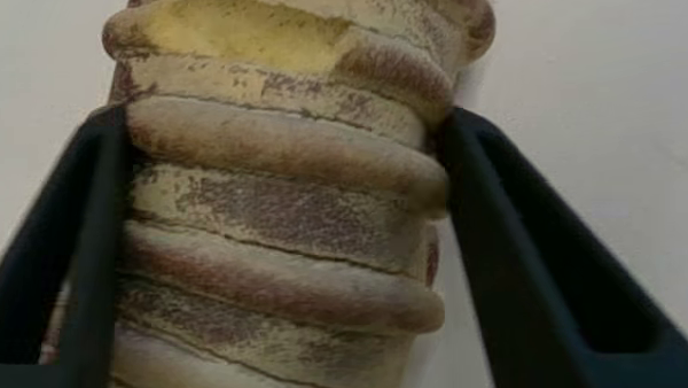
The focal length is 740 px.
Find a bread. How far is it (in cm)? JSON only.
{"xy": [298, 31], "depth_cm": 11.2}
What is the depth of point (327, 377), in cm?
10.4
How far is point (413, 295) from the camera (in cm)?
11.0
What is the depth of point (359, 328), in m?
0.105
